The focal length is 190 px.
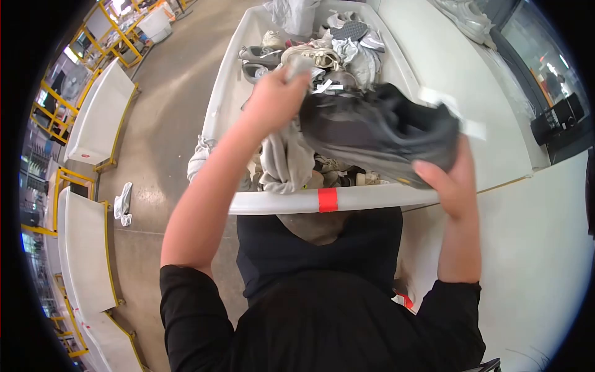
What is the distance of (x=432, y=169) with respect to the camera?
0.638 feet

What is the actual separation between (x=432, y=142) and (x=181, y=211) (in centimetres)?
33.7

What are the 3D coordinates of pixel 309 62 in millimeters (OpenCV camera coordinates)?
(-4, -205, 248)

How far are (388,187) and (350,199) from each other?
10.9 cm

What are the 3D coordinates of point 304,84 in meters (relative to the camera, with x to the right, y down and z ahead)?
(-0.012, -0.160, 0.252)

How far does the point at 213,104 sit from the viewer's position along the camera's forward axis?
21.96 inches

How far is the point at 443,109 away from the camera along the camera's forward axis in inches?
6.69

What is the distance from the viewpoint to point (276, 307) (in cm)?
52.7

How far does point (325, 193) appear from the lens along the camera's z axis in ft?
1.597

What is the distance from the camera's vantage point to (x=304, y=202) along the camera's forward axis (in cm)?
48.8

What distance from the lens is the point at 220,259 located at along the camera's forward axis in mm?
1222

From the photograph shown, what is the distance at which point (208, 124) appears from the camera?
54.6cm

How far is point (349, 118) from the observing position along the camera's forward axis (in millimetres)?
245

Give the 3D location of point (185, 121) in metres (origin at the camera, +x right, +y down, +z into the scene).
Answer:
(-1.167, -0.652, 1.374)
